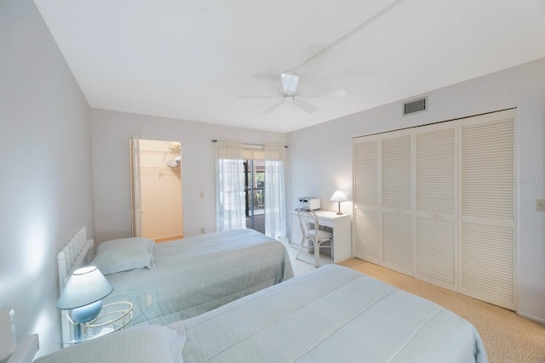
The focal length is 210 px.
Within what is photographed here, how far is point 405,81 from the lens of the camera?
238 cm

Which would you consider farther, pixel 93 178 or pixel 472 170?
pixel 93 178

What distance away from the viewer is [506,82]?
219 cm

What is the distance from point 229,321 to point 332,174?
10.7 feet

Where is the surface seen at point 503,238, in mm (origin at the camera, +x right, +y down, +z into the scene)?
(2438, 602, 2266)

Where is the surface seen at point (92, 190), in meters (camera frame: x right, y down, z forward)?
(-2.50, 0.13, 2.99)

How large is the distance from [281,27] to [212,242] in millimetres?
2370

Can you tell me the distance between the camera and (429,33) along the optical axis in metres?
1.59

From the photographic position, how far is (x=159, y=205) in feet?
15.7

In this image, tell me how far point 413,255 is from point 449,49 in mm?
2483

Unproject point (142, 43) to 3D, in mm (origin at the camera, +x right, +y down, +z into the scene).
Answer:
(-1004, -1066, 1660)

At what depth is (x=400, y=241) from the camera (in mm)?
3125

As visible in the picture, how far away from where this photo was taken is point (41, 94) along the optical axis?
1320 mm

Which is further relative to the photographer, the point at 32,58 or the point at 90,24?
the point at 90,24

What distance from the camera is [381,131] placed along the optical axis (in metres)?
3.27

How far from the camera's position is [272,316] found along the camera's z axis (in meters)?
1.28

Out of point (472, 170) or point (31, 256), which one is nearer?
point (31, 256)

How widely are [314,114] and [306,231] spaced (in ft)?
6.55

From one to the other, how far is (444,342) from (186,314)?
1960mm

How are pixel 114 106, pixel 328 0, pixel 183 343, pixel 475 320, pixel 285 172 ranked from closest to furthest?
pixel 183 343, pixel 328 0, pixel 475 320, pixel 114 106, pixel 285 172

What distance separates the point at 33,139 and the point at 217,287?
1796mm

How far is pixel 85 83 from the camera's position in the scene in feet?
7.58

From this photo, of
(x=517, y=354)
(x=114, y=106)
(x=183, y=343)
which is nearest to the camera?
(x=183, y=343)
